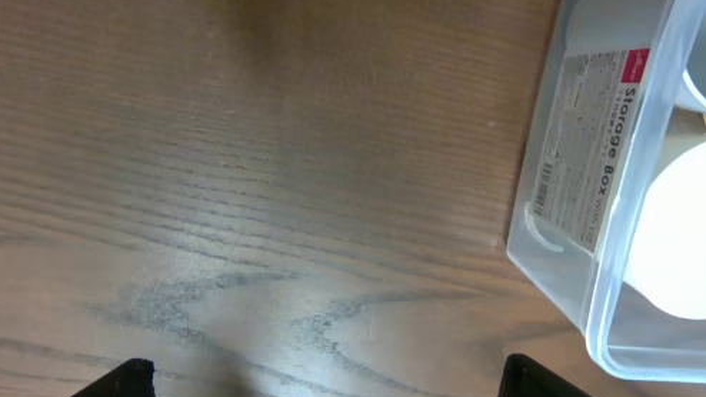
Please estimate the fingertips' distance from the container at [610, 99]. Answer in a sentence.
The container at [610, 99] lies roughly 0.166m from the fingertips.
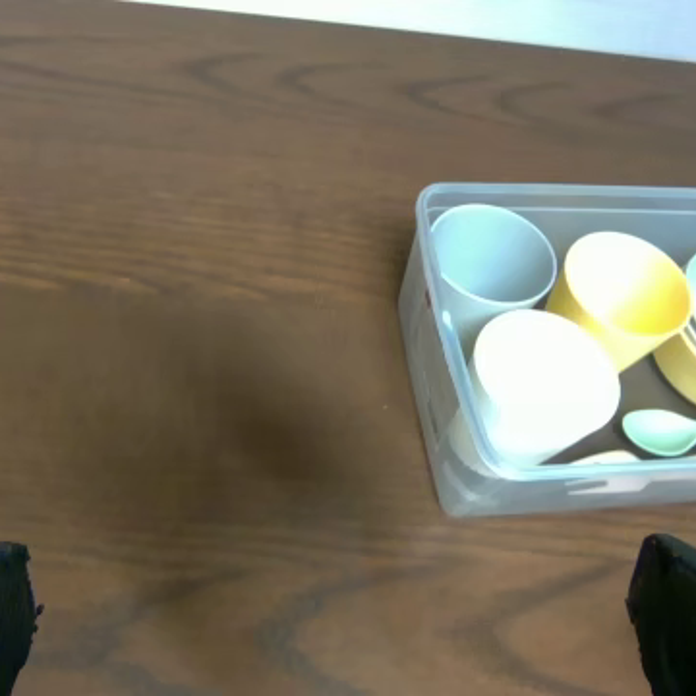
Please estimate the fingertips' distance from the mint-green spoon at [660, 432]. Answer in a sentence.
The mint-green spoon lies roughly 0.377m from the fingertips.
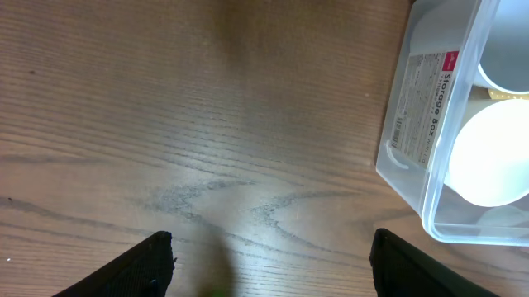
Please estimate the fingertips' distance from the container at [449, 23]. Answer in a sentence.
The container at [449, 23] lies roughly 0.190m from the fingertips.
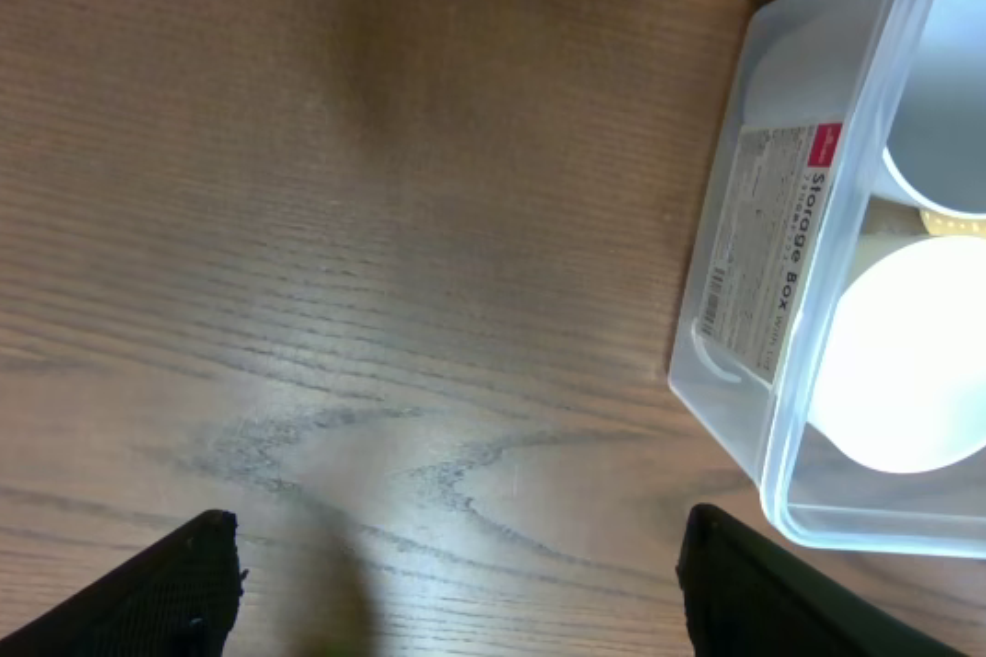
Please estimate the fingertips' distance from the white cup at [924, 383]. Answer in a sentence.
The white cup at [924, 383] lies roughly 0.174m from the fingertips.
